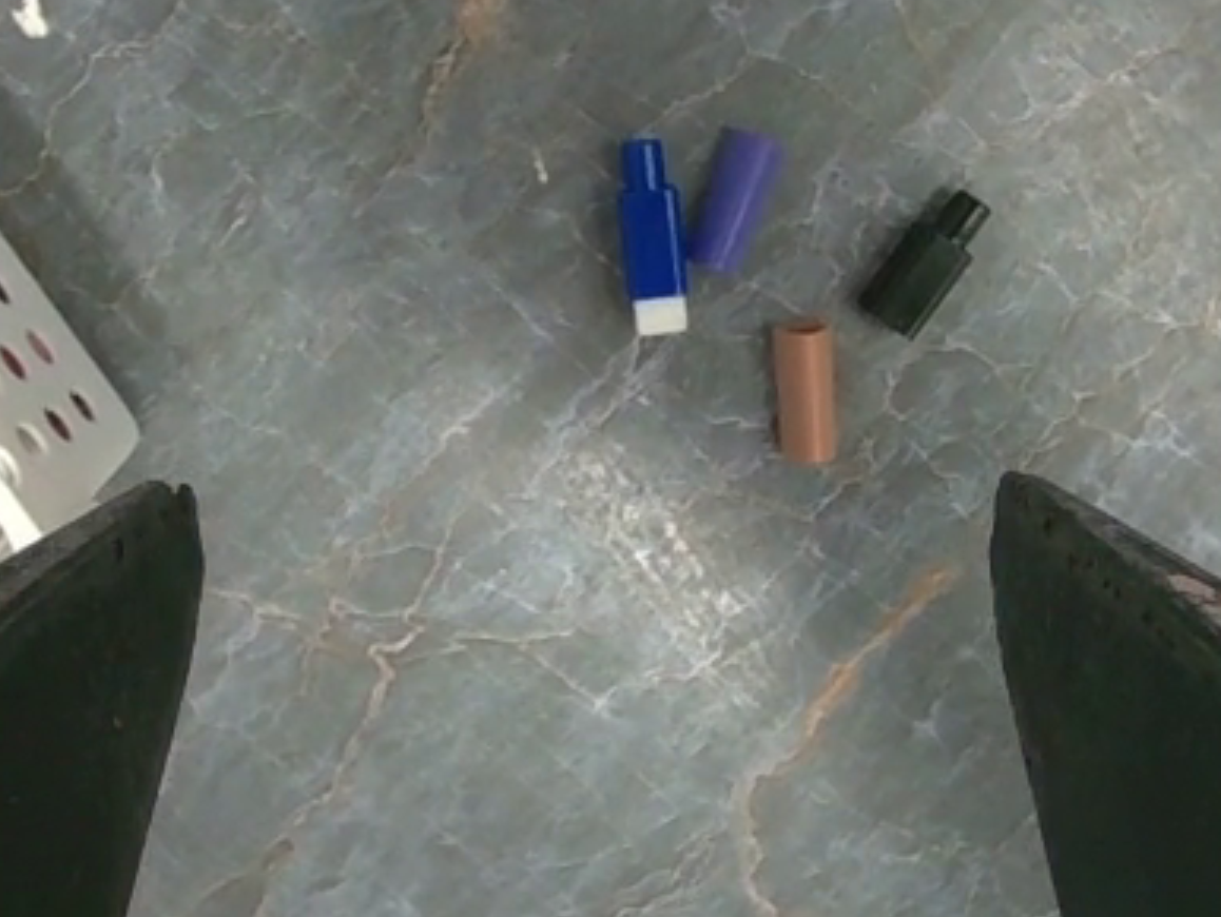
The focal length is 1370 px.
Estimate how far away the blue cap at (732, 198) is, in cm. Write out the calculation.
Actual size ≈ 3.0 cm
Edge pixels: (710, 266), (754, 134)
Apparent size = sqrt((754 - 710)^2 + (266 - 134)^2) = 139 px
Distance = focal length * actual size / apparent size = 1370 * 3.0 / 139 = 29.6 cm
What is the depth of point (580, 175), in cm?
30.0
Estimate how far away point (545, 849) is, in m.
0.334
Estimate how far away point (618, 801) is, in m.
0.331
